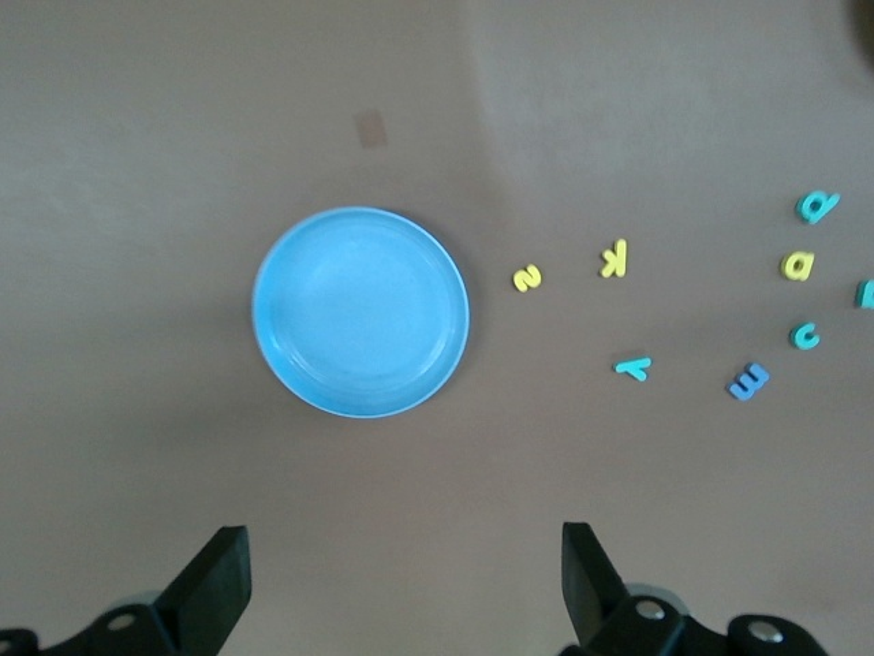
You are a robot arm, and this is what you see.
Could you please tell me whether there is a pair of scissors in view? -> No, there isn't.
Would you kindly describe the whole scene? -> A round blue plate rests on a plain grayish-brown surface, with small yellow, teal and blue letter-shaped pieces scattered to its right. Two black gripper fingers reach in from the bottom edge of the photo.
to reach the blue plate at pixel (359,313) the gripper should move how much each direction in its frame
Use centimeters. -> left: 6.8 / up: 5.1 / forward: 34.5
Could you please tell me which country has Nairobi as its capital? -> Kenya
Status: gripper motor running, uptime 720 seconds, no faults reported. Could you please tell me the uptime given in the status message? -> 720 seconds
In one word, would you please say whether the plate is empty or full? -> Empty
